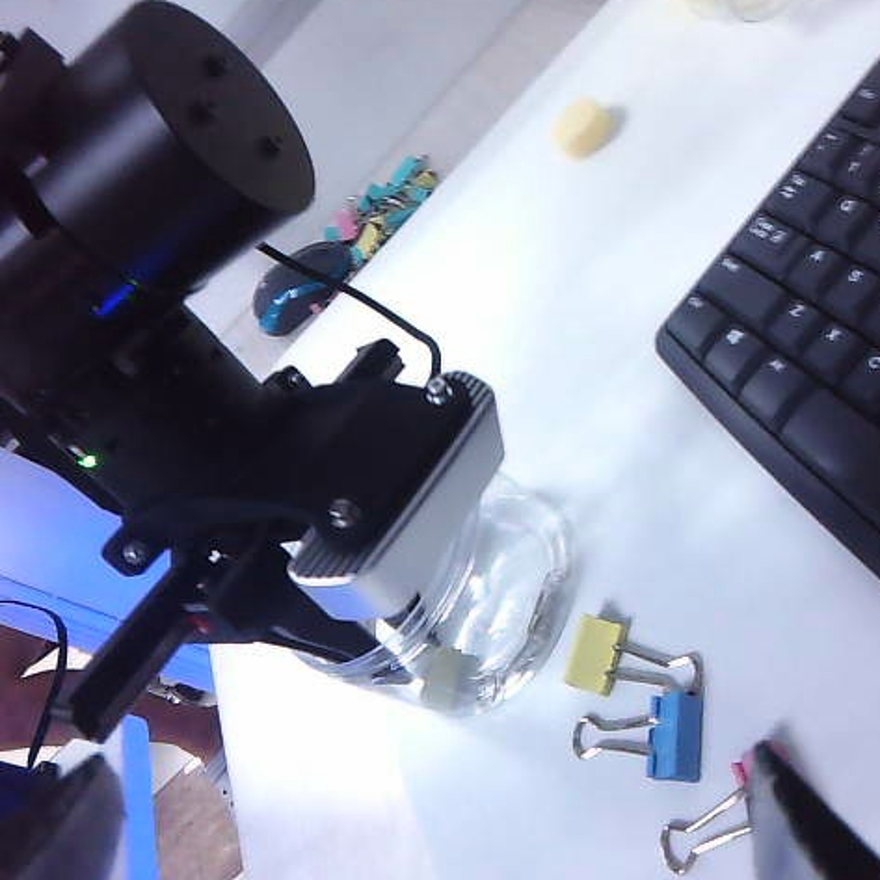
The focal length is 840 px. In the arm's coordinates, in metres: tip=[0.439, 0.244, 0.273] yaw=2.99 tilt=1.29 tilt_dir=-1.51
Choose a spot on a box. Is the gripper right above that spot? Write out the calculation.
Box: at (534, 547)
Spot straight below the gripper: below the image
Offset right in the image: about -0.110 m
Offset up in the image: about 0.151 m
Image right, in the arm's axes = (cos(yaw), sin(yaw)) = (cos(2.99), sin(2.99)) = (-0.989, 0.151)
Image up, in the arm's axes = (-sin(yaw), cos(yaw)) = (-0.151, -0.989)
Move = offset right * image right + offset up * image up = -0.110 * (-0.989, 0.151) + 0.151 * (-0.151, -0.989) = (0.086, -0.166) m
Target = tip + move = (0.439, 0.244) + (0.086, -0.166) = (0.525, 0.078) m
Distance to move = sqrt(0.086^2 + (-0.166)^2) = 0.187 m
Lined up (within 0.02 m)? 0.187 >= 0.02, so no
